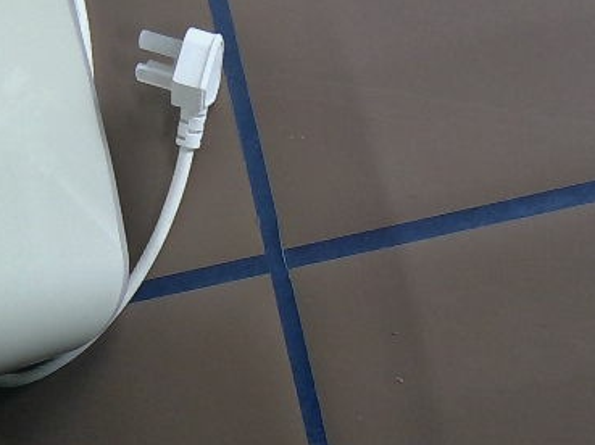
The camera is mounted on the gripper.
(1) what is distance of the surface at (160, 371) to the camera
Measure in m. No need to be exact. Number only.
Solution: 0.39
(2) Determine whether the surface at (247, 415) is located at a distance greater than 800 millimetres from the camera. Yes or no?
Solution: No.
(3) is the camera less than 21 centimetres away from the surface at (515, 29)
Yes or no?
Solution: No.
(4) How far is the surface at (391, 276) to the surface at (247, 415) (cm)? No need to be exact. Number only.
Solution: 10
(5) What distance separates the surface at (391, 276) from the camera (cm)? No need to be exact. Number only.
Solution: 36
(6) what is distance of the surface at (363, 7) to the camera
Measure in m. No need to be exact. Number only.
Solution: 0.37
